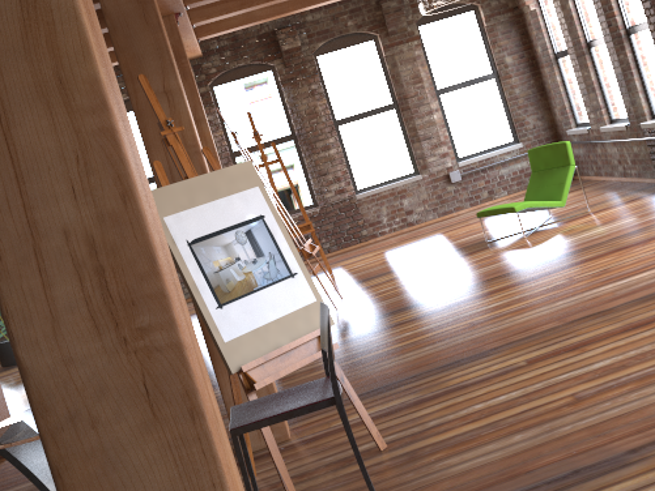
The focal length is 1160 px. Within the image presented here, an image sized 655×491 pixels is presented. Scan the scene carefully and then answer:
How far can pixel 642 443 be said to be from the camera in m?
4.71

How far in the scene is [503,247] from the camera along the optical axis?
11.4 m

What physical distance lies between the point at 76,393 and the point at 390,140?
14009 millimetres

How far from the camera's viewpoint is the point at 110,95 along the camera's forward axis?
7.10 ft

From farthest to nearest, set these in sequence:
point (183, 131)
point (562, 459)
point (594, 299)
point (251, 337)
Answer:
point (594, 299)
point (183, 131)
point (251, 337)
point (562, 459)

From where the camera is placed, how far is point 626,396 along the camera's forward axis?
5.39 metres

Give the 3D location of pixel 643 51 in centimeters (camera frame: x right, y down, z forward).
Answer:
(342, -209, 1219)

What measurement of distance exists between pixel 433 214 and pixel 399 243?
1.40 metres

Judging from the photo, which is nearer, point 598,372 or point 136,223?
point 136,223

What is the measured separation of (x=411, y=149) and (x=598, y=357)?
9.99 metres

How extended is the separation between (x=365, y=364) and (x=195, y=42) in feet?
22.0

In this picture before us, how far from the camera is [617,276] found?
26.9 feet

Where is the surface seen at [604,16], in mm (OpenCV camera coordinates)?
(3086, -2546, 12558)

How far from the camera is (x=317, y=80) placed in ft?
51.7

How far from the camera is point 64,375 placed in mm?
2159

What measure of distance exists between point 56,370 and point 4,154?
398mm

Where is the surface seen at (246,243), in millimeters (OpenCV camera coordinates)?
(-398, -14, 5814)

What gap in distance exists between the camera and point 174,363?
85.5 inches

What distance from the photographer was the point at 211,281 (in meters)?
5.60

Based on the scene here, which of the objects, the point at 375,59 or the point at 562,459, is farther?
the point at 375,59

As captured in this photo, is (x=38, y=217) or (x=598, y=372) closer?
(x=38, y=217)

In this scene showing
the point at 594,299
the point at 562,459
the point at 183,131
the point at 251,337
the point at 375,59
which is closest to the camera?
the point at 562,459

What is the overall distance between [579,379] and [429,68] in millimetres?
10522
